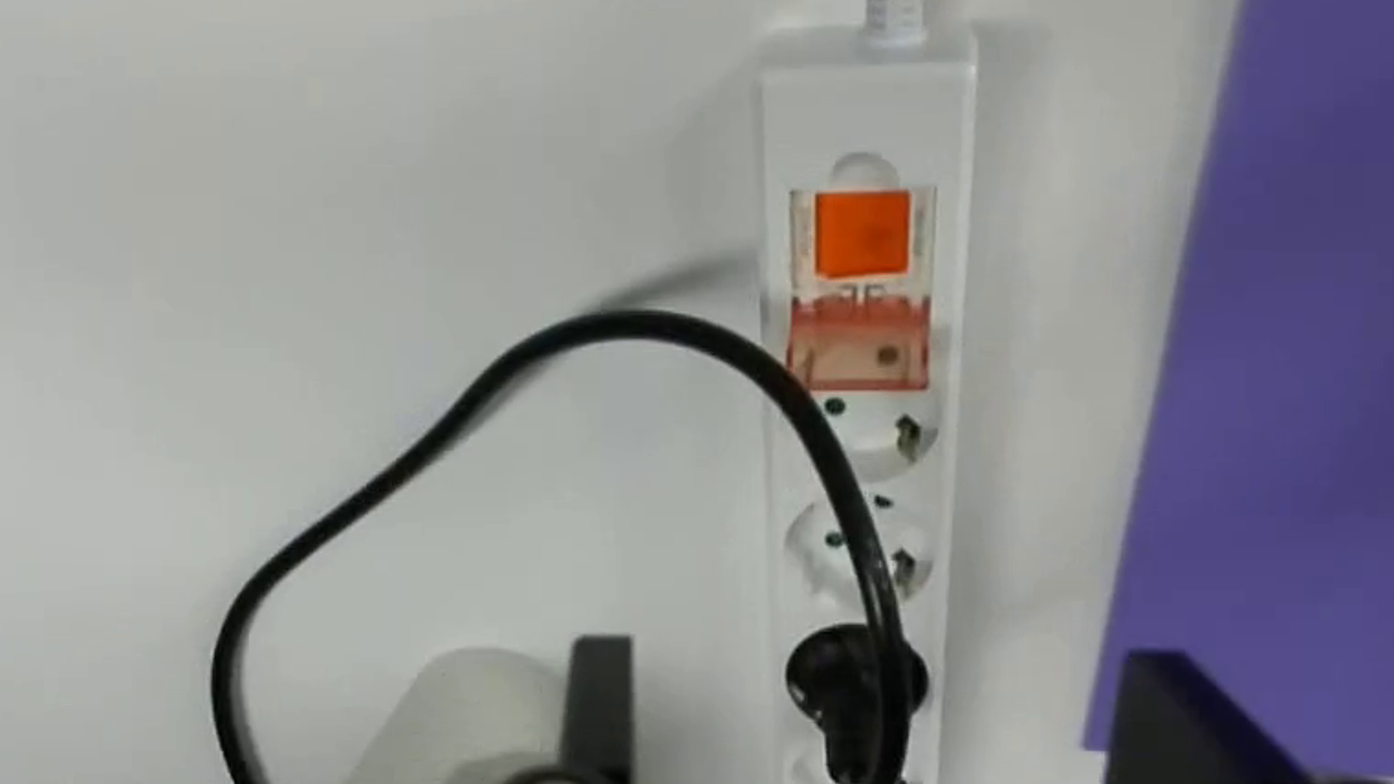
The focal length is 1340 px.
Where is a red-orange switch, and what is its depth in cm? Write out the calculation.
Position in the image: (865, 235)
Edges: (814, 234), (911, 234)
Apparent size = 911 - 814 = 97 px
True size: about 2.2 cm
Distance from the camera = focal length * true size / apparent size = 1340 * 2.2 / 97 = 30.4 cm
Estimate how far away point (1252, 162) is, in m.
0.323
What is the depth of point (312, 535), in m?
0.436
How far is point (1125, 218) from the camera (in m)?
0.336
